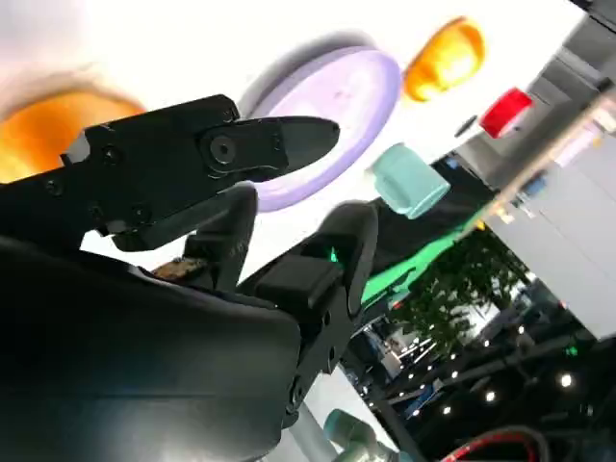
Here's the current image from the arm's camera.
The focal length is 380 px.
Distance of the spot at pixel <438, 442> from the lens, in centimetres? 459.5 cm
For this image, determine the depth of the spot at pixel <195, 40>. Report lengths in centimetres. 21.7 cm
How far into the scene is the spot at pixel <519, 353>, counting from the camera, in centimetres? 435.0 cm
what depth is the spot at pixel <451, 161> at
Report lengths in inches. 46.2 in
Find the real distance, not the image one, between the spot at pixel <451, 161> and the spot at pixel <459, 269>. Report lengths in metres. 3.205 m
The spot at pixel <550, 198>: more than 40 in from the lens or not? yes
